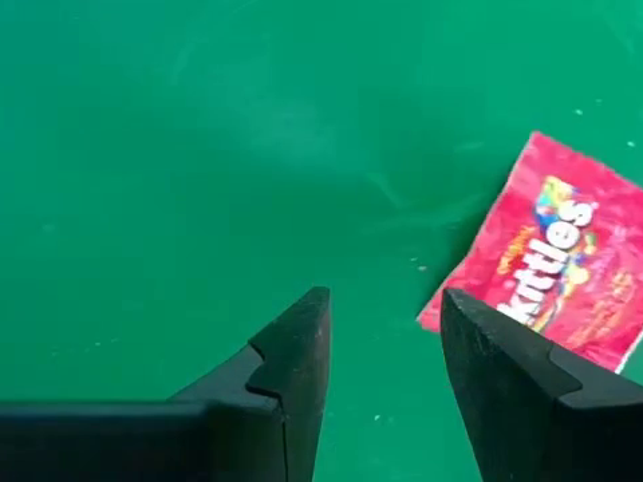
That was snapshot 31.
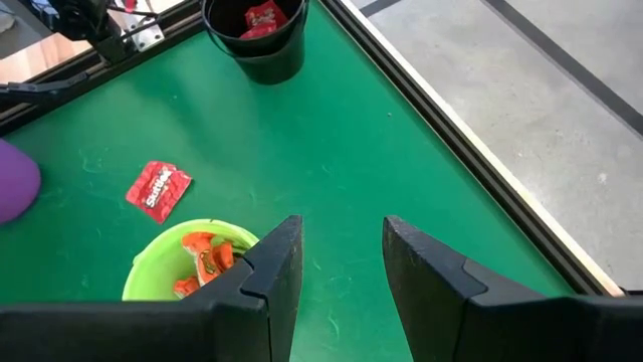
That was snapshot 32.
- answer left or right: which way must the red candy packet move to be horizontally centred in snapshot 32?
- Right
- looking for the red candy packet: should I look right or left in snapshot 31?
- Right
